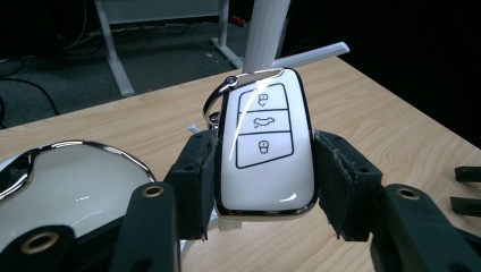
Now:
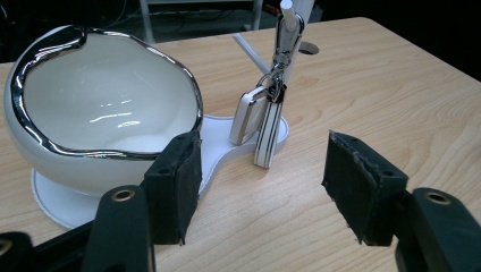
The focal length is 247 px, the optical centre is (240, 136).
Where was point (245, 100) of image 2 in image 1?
hidden
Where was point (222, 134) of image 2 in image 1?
hidden
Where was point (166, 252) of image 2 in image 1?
out of view
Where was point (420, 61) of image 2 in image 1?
[373, 96]
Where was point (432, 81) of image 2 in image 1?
[385, 117]
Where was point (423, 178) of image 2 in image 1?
hidden
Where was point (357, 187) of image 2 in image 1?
on the gripper
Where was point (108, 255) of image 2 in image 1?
on the gripper
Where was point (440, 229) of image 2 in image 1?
on the gripper
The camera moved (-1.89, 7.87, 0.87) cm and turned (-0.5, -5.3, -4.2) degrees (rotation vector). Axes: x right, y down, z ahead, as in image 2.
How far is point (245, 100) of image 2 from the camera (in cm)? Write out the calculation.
In image 1: hidden, so can't triangulate
Depth ≈ 21.6 cm
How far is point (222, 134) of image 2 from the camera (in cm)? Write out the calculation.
In image 1: hidden, so can't triangulate
Depth ≈ 27.3 cm
